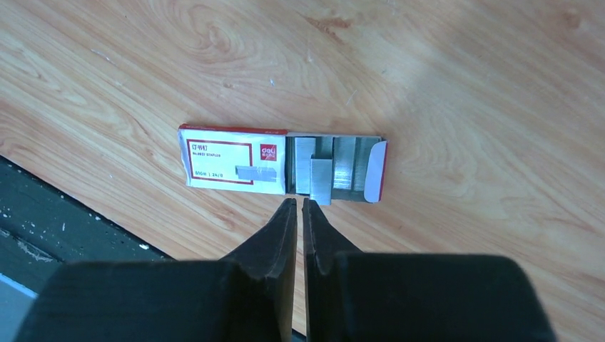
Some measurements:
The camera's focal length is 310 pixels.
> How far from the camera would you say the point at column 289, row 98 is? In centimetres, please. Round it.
From the viewpoint of this photo, the point at column 289, row 98 is 18 centimetres away.
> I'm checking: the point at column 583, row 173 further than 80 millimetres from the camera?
yes
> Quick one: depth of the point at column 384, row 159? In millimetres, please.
The distance between the lens and the point at column 384, row 159 is 172 millimetres.
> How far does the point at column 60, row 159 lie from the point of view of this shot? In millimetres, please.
The z-distance from the camera to the point at column 60, row 159 is 226 millimetres.
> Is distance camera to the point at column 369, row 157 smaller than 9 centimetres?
no
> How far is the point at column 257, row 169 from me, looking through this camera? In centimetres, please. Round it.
The z-distance from the camera to the point at column 257, row 169 is 19 centimetres.
